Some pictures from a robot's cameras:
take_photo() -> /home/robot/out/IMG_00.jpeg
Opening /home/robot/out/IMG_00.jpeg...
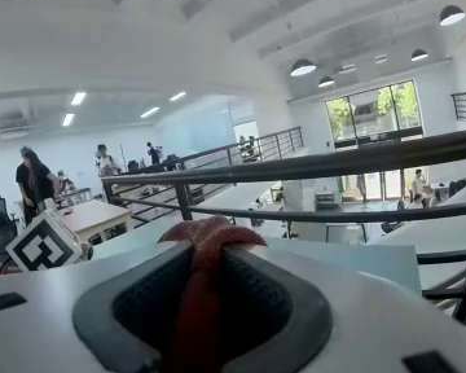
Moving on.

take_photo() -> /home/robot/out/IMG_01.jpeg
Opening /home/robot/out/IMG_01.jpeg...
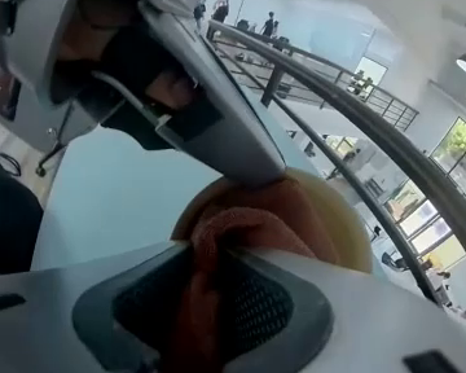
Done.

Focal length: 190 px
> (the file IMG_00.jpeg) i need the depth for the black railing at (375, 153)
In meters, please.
0.55
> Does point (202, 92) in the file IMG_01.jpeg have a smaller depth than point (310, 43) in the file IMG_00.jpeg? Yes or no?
Yes
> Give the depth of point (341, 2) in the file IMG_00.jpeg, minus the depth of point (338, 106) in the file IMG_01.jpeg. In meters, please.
2.22
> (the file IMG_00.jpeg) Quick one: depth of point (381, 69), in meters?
4.66
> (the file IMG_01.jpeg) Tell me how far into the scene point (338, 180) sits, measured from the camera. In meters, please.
6.06
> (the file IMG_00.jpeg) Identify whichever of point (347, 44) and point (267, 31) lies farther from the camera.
point (347, 44)
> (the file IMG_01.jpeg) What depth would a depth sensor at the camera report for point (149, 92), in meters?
0.08
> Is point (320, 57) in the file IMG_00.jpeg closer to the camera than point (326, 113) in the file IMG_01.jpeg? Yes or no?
No
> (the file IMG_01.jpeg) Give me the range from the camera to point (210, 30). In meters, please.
1.76
